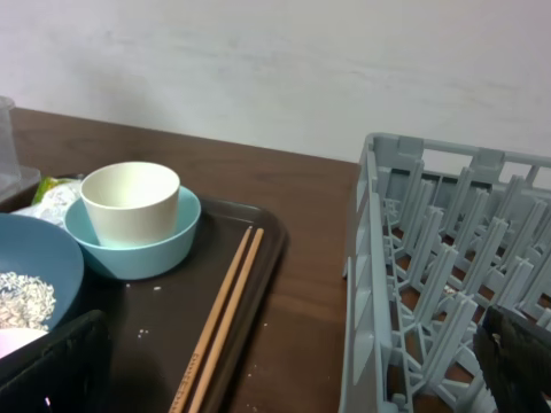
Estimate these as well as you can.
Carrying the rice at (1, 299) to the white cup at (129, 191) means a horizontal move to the right in the frame.
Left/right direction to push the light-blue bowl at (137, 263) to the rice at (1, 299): left.
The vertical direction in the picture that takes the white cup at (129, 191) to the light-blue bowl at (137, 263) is down.
